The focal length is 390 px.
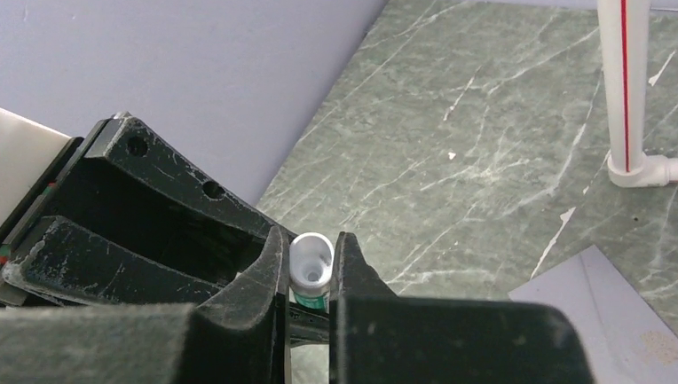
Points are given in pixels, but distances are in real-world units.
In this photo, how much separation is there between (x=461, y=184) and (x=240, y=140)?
418mm

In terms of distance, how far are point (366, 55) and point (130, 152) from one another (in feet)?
2.29

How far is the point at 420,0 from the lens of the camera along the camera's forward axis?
0.74 metres

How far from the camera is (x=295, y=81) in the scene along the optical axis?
0.77 meters

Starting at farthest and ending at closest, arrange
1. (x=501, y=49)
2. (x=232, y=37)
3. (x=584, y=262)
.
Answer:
(x=232, y=37) → (x=501, y=49) → (x=584, y=262)

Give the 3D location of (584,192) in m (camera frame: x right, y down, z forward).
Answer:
(0.292, 0.000, 0.458)

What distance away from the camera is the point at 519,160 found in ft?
1.69

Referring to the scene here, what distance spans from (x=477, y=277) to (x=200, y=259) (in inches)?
16.00

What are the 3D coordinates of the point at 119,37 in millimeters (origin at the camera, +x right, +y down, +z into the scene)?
(-319, -224, 550)

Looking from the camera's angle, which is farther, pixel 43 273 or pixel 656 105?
pixel 656 105

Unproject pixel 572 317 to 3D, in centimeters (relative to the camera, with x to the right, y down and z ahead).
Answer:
(25.4, 13.7, 41.6)

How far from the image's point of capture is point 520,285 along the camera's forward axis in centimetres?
46.0

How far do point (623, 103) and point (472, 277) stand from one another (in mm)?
271

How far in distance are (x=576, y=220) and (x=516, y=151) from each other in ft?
0.39

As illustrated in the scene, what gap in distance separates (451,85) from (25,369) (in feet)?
2.16

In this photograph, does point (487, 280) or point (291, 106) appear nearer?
point (487, 280)

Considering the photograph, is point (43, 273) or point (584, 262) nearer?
point (43, 273)

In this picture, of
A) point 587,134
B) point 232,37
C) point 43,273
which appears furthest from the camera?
point 232,37

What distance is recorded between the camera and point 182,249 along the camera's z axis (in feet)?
0.55

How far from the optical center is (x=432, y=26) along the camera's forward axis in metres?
0.70

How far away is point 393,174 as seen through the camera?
0.62 metres

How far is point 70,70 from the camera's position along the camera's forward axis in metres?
0.53

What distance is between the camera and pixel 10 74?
1.608 feet
